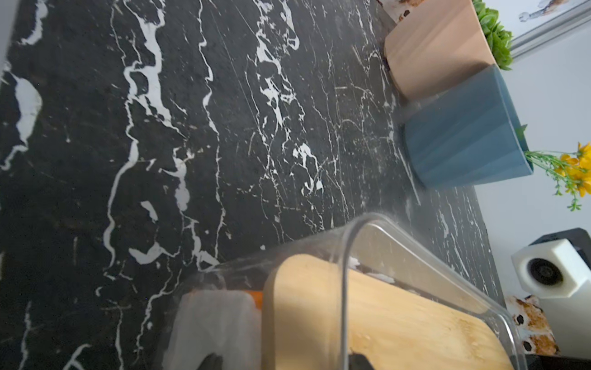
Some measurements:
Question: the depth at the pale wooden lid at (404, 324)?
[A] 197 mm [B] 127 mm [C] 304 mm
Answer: B

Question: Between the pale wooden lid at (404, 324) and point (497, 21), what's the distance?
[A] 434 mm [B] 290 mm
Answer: A

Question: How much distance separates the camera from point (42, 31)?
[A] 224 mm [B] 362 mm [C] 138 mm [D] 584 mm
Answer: C

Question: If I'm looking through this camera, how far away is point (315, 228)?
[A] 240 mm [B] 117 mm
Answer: A

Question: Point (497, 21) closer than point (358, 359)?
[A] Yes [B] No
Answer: B

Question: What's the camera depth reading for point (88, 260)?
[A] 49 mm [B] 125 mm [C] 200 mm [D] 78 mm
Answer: B

